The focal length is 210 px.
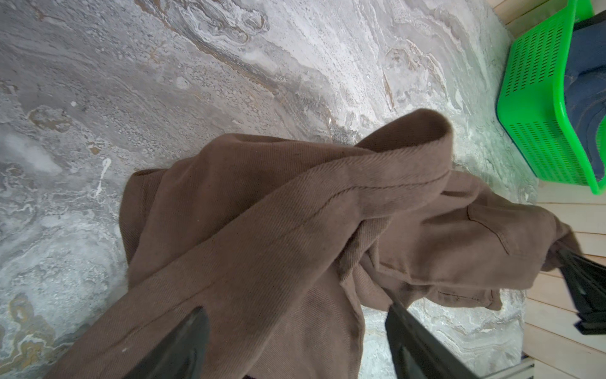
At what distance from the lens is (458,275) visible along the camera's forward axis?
0.295m

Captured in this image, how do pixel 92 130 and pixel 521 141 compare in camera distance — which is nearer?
pixel 92 130

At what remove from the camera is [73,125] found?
157 mm

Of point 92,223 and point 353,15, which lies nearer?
point 92,223

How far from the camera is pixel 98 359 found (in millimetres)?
141

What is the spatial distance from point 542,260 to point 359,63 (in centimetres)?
37.4

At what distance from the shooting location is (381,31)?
29.5 centimetres

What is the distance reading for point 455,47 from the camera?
14.79 inches

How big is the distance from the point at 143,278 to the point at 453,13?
56.9 centimetres

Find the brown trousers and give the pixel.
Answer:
(262,230)

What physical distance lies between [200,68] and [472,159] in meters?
0.478

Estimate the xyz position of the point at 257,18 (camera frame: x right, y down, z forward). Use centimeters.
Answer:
(-4.0, -16.9, 21.7)

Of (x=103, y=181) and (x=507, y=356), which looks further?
(x=507, y=356)

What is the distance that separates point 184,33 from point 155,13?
2.3cm

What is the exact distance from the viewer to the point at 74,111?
15.7 centimetres

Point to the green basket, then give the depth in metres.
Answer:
[537,98], 0.379 metres

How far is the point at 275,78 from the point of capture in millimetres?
226

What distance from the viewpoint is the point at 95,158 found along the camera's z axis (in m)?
0.162

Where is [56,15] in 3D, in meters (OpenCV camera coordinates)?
(-0.172, -0.121, 0.152)
